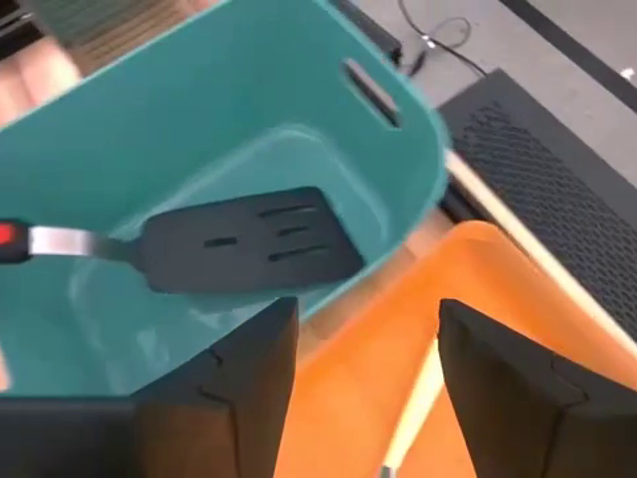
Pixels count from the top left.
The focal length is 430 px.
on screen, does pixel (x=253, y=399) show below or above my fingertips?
In the camera image, pixel (x=253, y=399) is below the fingertips.
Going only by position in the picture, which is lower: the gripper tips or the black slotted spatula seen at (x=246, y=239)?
In the picture, the gripper tips appear lower than the black slotted spatula seen at (x=246, y=239).
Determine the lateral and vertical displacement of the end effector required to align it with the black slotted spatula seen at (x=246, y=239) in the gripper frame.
The in-plane displacement from the gripper axis to the black slotted spatula seen at (x=246, y=239) amounts to 74 mm to the left and 51 mm down.
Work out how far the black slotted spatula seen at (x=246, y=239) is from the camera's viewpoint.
About 309 mm.
